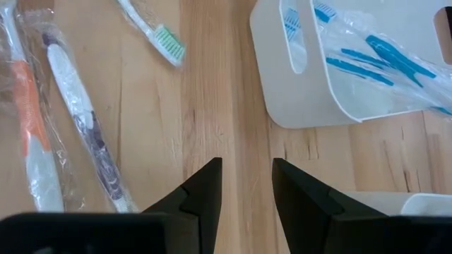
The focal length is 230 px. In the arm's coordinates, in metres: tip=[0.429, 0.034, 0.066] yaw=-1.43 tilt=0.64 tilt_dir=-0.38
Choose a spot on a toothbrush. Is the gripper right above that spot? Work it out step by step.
Toothbrush: at (39, 162)
Going straight down, the gripper lands at: (205, 168)
Gap right in the picture ≈ -0.107 m
Gap up in the picture ≈ 0.003 m
Picture right, in the arm's axes = (cos(yaw), sin(yaw)) = (cos(-1.43), sin(-1.43)) = (0.140, -0.990)
Picture up, in the arm's axes = (-sin(yaw), cos(yaw)) = (0.990, 0.140)
Move = gap right × picture right + gap up × picture up = -0.107 × (0.140, -0.990) + 0.003 × (0.990, 0.140) = (-0.012, 0.106) m
Goal = tip + move = (0.429, 0.034) + (-0.012, 0.106) = (0.417, 0.140) m
Distance to move = √((-0.012)² + 0.106²) = 0.107 m
Lined up (within 0.02 m)? 0.107 ≥ 0.02, so no
